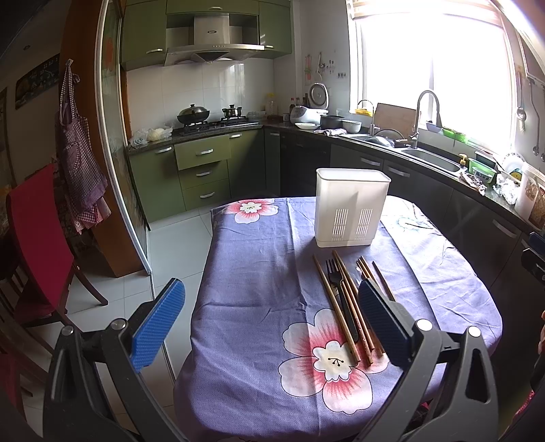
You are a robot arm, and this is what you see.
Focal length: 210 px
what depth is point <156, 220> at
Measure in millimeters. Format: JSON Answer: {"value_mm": 1793}
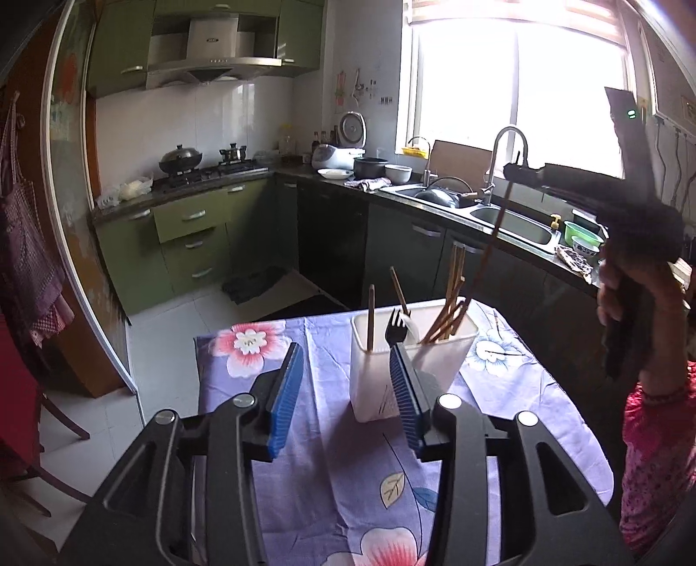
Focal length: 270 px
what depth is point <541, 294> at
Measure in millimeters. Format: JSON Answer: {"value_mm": 711}
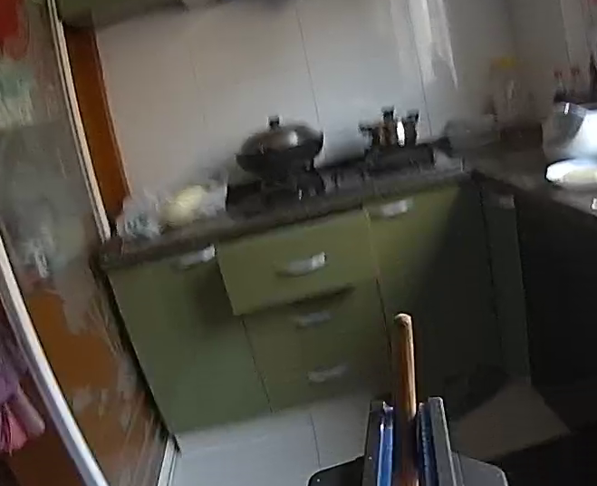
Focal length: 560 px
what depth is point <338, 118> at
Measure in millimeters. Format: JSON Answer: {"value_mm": 2261}
